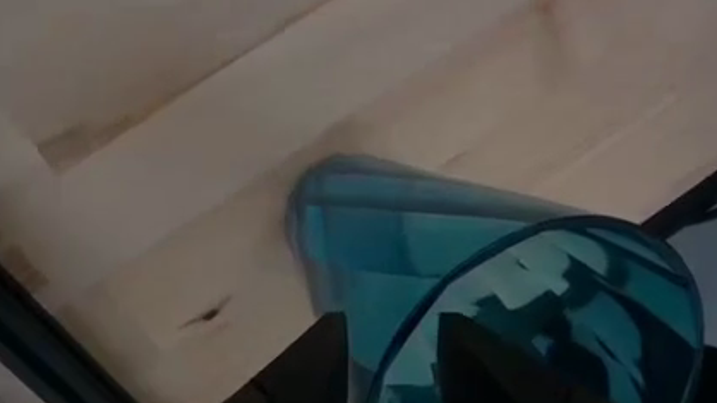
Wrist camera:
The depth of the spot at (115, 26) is 225 mm.
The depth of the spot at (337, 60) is 256 mm.
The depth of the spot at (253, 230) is 266 mm.
